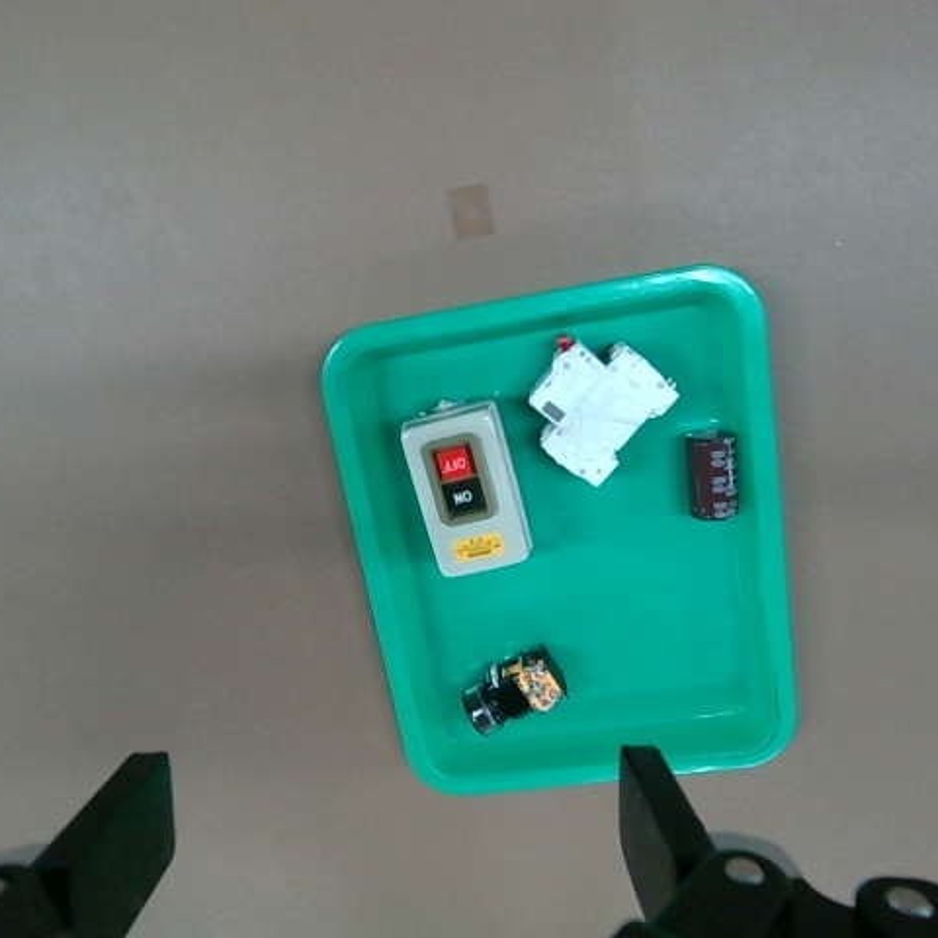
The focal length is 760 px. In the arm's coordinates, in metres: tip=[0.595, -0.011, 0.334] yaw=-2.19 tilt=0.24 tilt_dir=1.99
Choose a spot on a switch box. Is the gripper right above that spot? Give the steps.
Switch box: pixel (456, 450)
Where the gripper would land: (489, 441)
Error right in the image ≈ -0.019 m
Error up in the image ≈ -0.005 m
Image right, in the arm's axes = (cos(yaw), sin(yaw)) = (cos(-2.19), sin(-2.19)) = (-0.580, -0.814)
Image up, in the arm's axes = (-sin(yaw), cos(yaw)) = (0.814, -0.580)
Move = error right × image right + error up × image up = -0.019 × (-0.580, -0.814) + (-0.005) × (0.814, -0.580) = (0.007, 0.018) m
Target = tip + move = (0.595, -0.011) + (0.007, 0.018) = (0.602, 0.007) m
Distance to move = √(0.007² + 0.018²) = 0.019 m
Lined up (within 0.02 m)? 0.019 < 0.02, so yes
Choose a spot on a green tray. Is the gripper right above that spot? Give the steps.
Green tray: pixel (661, 606)
Where the gripper would land: (489, 441)
Error right in the image ≈ 0.112 m
Error up in the image ≈ -0.123 m
Image right, in the arm's axes = (cos(yaw), sin(yaw)) = (cos(-2.19), sin(-2.19)) = (-0.580, -0.814)
Image up, in the arm's axes = (-sin(yaw), cos(yaw)) = (0.814, -0.580)
Move = error right × image right + error up × image up = 0.112 × (-0.580, -0.814) + (-0.123) × (0.814, -0.580) = (-0.165, -0.020) m
Target = tip + move = (0.595, -0.011) + (-0.165, -0.020) = (0.430, -0.031) m
Distance to move = √((-0.165)² + (-0.020)²) = 0.166 m
Lined up (within 0.02 m)? 0.166 ≥ 0.02, so no
